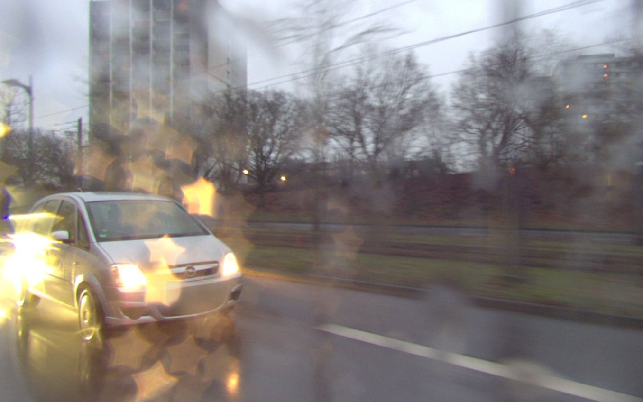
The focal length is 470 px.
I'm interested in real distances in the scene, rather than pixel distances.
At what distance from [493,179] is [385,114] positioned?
31.3ft

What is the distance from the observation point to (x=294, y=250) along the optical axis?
44.6ft

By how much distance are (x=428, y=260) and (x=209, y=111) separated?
174ft

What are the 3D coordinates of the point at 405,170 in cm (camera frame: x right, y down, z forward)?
(731, -252, 4058)

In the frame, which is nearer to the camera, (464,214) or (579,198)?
(579,198)

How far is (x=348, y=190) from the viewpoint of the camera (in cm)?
4154

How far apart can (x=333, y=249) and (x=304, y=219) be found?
24.4 metres

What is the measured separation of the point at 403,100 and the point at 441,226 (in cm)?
1013

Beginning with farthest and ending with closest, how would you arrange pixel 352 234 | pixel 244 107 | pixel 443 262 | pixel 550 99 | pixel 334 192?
pixel 244 107, pixel 334 192, pixel 550 99, pixel 352 234, pixel 443 262

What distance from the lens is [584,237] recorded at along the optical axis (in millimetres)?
25285

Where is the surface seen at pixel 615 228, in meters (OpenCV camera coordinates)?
(14.90, 1.35, 22.71)

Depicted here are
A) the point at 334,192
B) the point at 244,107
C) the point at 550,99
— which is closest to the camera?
the point at 550,99

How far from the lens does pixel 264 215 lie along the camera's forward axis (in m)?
41.4

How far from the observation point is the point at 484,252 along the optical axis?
1166 cm

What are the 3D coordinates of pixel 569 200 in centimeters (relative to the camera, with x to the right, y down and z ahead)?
(1491, -2, 2721)

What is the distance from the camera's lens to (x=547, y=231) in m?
23.3

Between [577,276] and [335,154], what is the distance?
1624 inches

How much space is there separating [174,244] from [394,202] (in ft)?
99.0

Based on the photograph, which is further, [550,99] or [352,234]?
[550,99]

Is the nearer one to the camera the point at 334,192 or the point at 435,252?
the point at 435,252

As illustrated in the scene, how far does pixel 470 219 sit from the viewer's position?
29.1 meters

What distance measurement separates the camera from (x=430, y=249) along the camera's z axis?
43.1 ft

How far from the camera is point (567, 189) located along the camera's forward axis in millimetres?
28750
